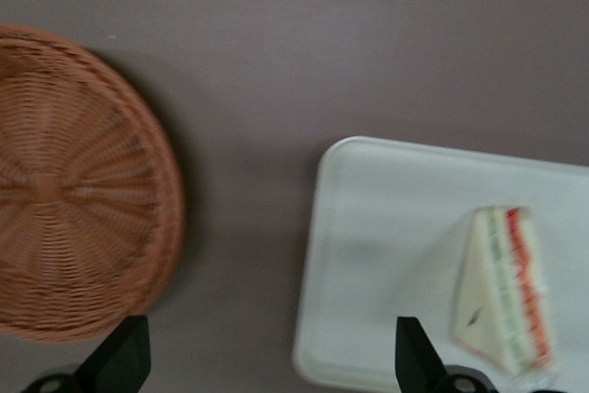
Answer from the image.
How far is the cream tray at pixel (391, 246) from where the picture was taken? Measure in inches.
16.3
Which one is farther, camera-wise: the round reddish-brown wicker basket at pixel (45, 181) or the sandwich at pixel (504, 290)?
round reddish-brown wicker basket
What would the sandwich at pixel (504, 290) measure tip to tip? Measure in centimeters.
14.5
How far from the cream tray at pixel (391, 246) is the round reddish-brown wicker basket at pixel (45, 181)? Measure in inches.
13.6
